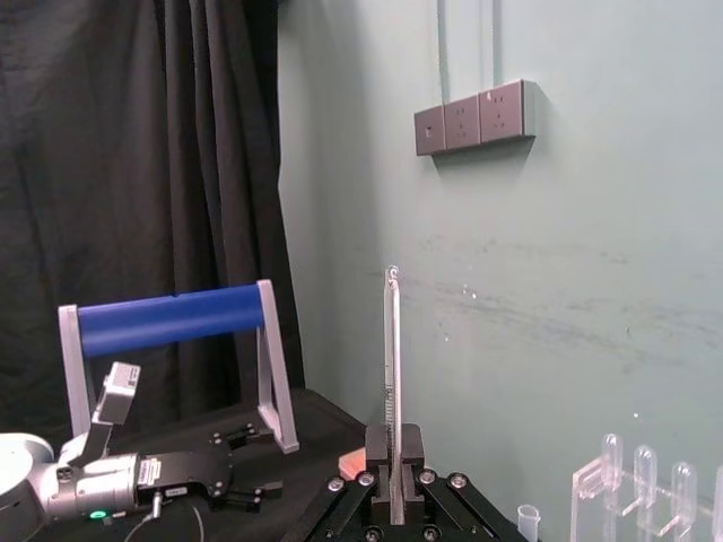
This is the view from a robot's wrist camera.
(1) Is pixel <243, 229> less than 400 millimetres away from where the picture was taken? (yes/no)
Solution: no
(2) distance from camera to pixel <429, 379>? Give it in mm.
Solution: 1063 millimetres
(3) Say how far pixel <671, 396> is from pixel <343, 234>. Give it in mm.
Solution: 876 millimetres
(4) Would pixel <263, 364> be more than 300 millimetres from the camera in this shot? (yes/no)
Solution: yes
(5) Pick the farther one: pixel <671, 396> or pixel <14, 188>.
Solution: pixel <14, 188>
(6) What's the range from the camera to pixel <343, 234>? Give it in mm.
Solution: 1282 millimetres
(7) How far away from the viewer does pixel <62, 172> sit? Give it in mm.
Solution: 1175 millimetres
